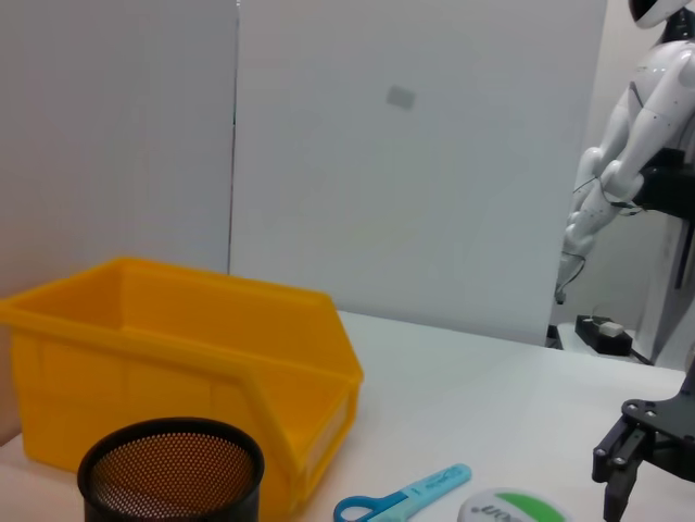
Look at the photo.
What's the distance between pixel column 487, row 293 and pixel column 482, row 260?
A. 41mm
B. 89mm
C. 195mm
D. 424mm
A
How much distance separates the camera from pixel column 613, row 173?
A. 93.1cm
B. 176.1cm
B
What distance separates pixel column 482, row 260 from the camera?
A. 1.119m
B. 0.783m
B
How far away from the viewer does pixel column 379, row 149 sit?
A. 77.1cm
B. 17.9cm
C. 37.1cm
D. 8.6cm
A
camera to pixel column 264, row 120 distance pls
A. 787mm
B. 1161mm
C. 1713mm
A
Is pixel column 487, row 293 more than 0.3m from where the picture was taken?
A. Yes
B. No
A
